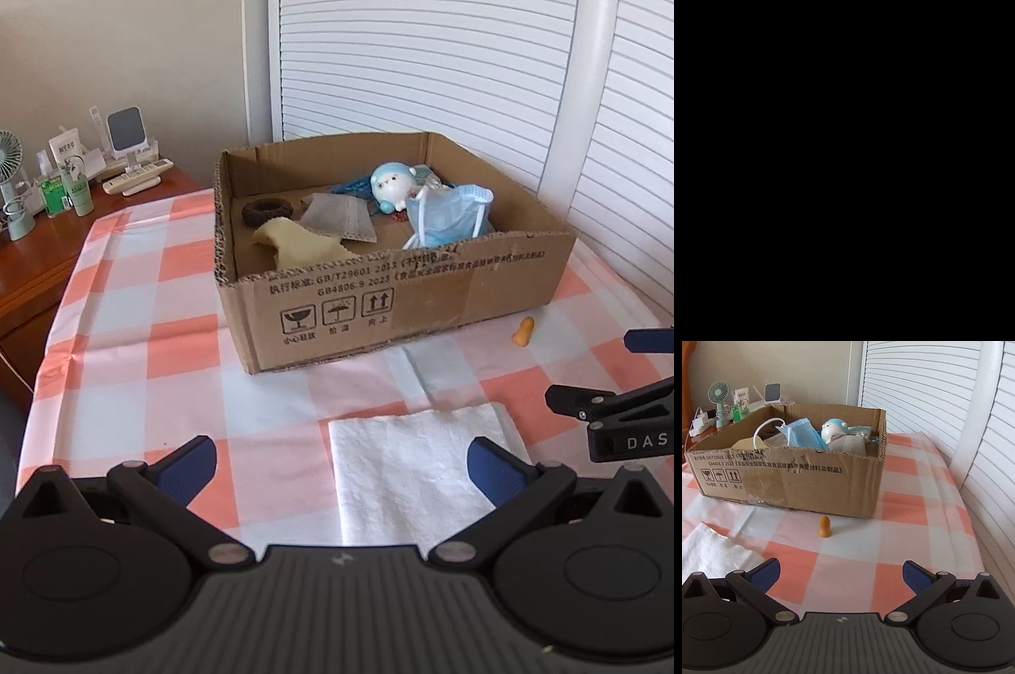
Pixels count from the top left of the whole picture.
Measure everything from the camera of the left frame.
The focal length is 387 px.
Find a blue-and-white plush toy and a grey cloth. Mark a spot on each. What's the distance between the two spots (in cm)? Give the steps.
Blue-and-white plush toy: pixel (390, 187), depth ≈ 34.2 cm
Grey cloth: pixel (339, 219), depth ≈ 31.8 cm
Gap across the image ≈ 6.4 cm
Depth gap = 34.2 - 31.8 = 2.4 cm
Distance = √(gap across the image² + depth gap²) = √(6.4² + 2.4²) = 6.8 cm
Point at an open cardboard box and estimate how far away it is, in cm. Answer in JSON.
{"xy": [399, 312], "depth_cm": 24.2}
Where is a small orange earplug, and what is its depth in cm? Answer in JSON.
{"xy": [523, 332], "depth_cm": 26.3}
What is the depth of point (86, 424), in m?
0.217
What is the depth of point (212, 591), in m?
0.050
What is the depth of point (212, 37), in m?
0.666
